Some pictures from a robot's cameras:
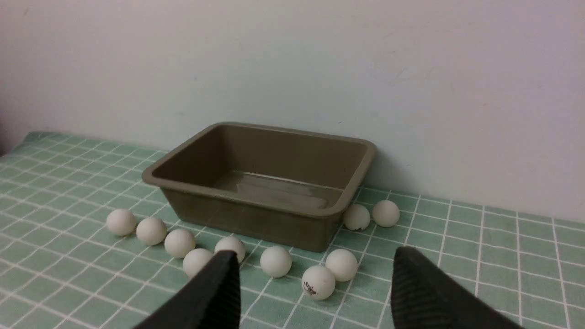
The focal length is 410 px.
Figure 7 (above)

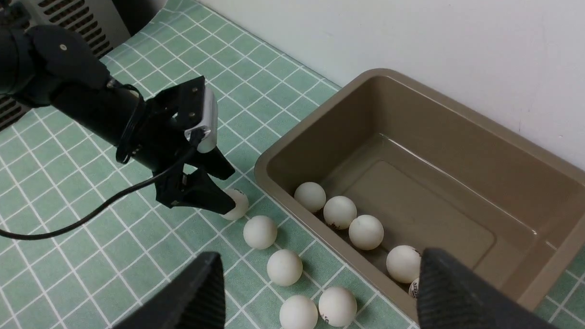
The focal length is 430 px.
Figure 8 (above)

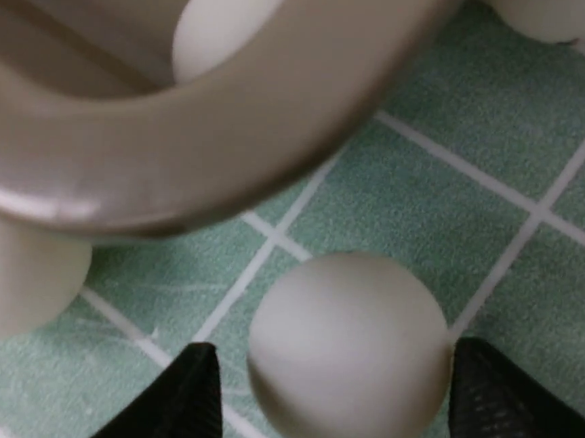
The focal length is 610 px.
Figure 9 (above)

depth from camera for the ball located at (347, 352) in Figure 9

The camera is 10.8 cm from the ball located at (347, 352) in Figure 9.

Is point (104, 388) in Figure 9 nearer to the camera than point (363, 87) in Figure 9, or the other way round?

The closer one is point (363, 87) in Figure 9.

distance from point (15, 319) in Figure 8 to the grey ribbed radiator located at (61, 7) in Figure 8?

I'd say 62.6 cm.

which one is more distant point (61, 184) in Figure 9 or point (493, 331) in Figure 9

That's point (493, 331) in Figure 9.

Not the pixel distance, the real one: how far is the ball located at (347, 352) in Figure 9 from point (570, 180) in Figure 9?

7.8 cm or so.

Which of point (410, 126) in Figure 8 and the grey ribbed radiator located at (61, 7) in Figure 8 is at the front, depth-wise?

It looks like point (410, 126) in Figure 8 is nearer.

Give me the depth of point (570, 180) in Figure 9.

It's roughly 14.9 cm from the lens.

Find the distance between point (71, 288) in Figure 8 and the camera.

54.1 cm or so.

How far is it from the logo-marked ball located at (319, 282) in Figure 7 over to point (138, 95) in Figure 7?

56.9 cm

